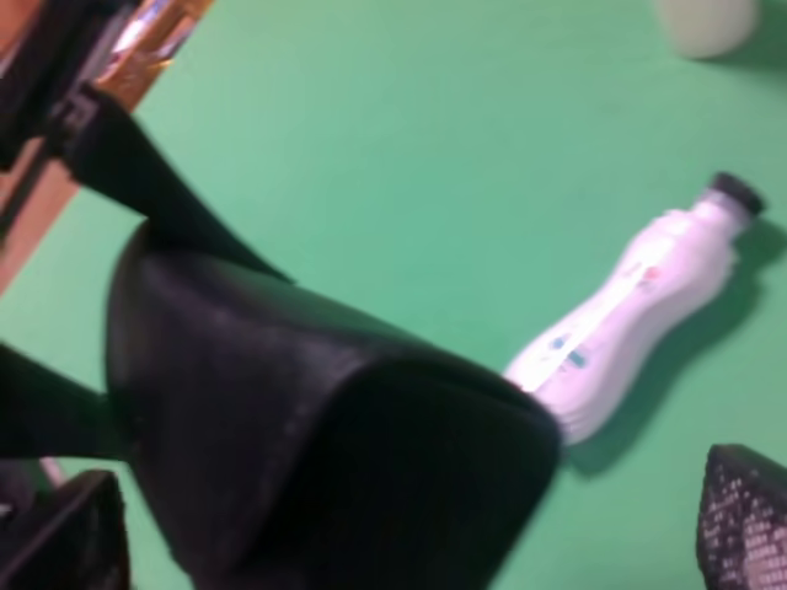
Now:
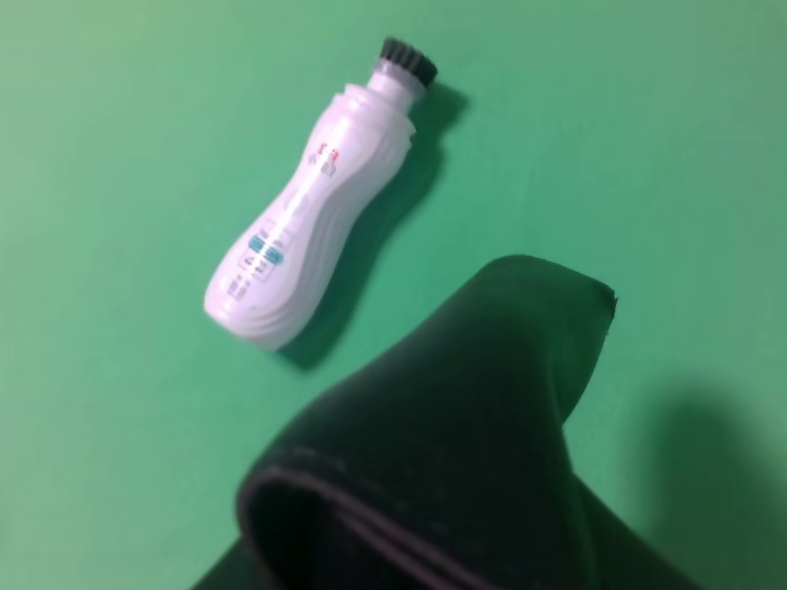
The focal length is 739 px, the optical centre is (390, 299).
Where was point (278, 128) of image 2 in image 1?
[582, 241]
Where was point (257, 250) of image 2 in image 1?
[560, 351]
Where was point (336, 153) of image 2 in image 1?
[655, 271]
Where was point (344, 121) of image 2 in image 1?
[666, 242]
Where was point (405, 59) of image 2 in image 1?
[740, 192]
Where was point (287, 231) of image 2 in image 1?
[594, 338]
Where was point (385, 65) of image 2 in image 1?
[716, 195]
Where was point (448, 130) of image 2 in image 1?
[768, 266]
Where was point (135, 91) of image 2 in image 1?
[448, 194]
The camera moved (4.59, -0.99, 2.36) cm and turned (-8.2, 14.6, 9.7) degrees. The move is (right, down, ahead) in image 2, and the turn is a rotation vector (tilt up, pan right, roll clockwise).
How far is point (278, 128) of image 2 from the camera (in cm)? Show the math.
In image 1: (582, 241)
Lens distortion: small
Corrected for the turn = (582, 241) rotated by (8.2, -14.6, -9.7) degrees = (371, 120)
Shift in x = 371 - 278 = 93 px
Pixels from centre = 371 - 390 = -19 px
Depth = (focal length * move right - pixels from centre * move ahead) / shift = (739 * 4.59 - (-19) * 2.36) / 93 = (3392.01 - (-44.84)) / 93 = 3436.85 / 93 = 37.0 cm
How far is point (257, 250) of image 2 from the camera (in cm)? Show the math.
In image 1: (560, 351)
Lens distortion: small
Corrected for the turn = (560, 351) rotated by (8.2, -14.6, -9.7) degrees = (367, 232)
Shift in x = 367 - 257 = 110 px
Pixels from centre = 367 - 390 = -23 px
Depth = (focal length * move right - pixels from centre * move ahead) / shift = (739 * 4.59 - (-23) * 2.36) / 110 = (3392.01 - (-54.28)) / 110 = 3446.29 / 110 = 31.3 cm
